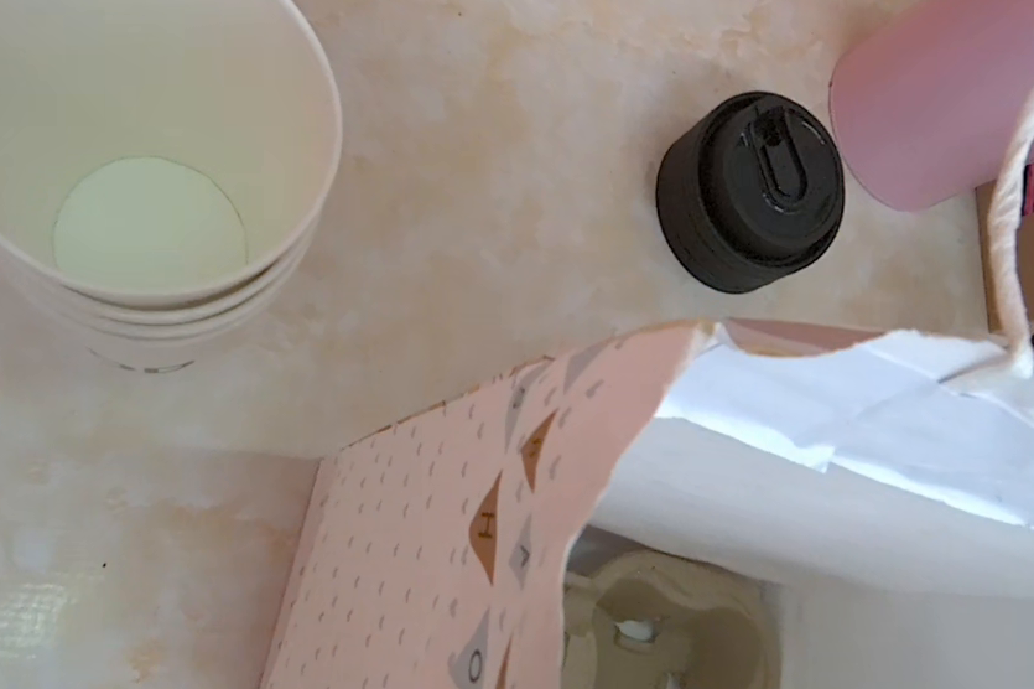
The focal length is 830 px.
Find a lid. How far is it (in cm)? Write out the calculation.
Pixel: (768, 154)
Endpoints: (772, 94), (772, 264)
Apparent span = 264 - 94 = 170 px
Physical span ≈ 7.8 cm
Distance from the camera = focal length × physical span / apparent span = 830 × 7.8 / 170 = 38.1 cm
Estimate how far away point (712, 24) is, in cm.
47.7
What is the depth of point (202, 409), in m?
0.332
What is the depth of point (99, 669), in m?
0.303
